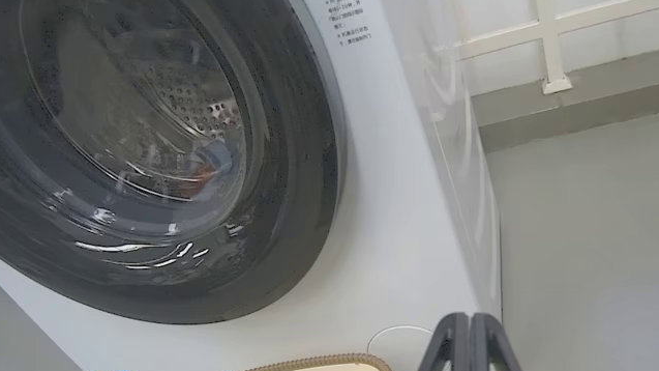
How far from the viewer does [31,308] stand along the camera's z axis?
0.700 metres

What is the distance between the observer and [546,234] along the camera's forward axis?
2.610ft

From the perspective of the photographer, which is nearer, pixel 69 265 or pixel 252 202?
pixel 252 202

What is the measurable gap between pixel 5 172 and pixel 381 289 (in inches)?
15.78

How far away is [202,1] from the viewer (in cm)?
42.2

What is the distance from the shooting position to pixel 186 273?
1.821 ft

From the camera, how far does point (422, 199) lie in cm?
48.3

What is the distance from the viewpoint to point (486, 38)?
1.061 metres

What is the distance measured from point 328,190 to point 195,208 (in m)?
0.201

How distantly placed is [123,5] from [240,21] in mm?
139

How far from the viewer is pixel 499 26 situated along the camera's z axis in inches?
42.47

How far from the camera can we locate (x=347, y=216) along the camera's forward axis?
0.515 metres

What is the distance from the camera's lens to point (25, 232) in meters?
0.607

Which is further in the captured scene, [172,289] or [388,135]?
[172,289]

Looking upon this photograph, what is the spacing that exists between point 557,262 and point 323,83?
503 millimetres

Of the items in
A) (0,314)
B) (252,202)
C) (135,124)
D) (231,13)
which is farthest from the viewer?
(0,314)

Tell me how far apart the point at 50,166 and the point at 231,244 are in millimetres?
231

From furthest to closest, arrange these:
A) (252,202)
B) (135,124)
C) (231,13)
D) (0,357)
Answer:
(0,357) > (135,124) > (252,202) > (231,13)

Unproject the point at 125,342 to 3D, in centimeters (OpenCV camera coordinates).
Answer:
(-25.2, 19.9, 69.2)

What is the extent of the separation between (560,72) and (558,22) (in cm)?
9.9

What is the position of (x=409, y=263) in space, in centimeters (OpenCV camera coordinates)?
(8.1, 8.1, 52.2)

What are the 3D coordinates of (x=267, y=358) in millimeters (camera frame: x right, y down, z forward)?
(-77, 215, 648)
